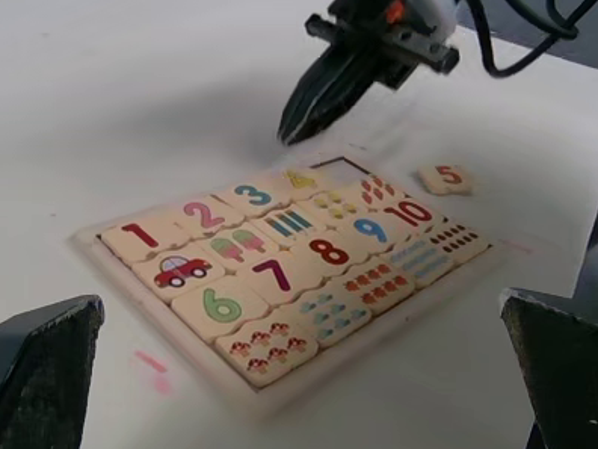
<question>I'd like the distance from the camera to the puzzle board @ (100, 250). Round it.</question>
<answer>Around 26 centimetres.</answer>
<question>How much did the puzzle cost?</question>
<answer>The photo doesn't show what the puzzle cost.</answer>
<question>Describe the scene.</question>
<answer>A wooden number puzzle lies on a white surface, with colorful numerals and matching pictures on its pieces. One piece sits loose to the right of the board, leaving a gap at the far corner. A dark gripper with cables hangs over the far side, and dark gripper fingers show at the left and right edges.</answer>
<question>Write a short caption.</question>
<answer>Robot grippers around a nearly finished wooden number puzzle on a white table.</answer>
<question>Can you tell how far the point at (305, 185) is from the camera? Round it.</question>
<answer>35 centimetres.</answer>
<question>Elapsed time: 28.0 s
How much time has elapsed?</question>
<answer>The elapsed time is 28.0 s.</answer>
